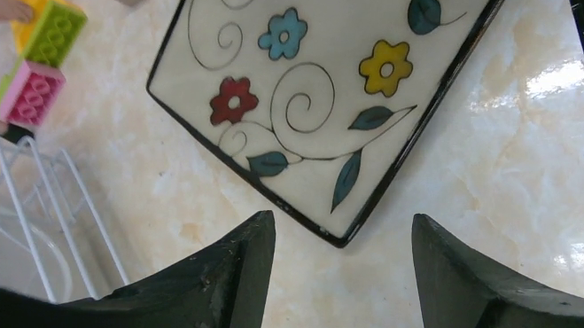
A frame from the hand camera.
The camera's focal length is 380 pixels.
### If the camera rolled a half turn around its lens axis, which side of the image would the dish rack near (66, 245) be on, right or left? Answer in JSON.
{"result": "right"}

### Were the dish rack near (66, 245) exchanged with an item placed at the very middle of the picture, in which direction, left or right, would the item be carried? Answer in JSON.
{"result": "left"}

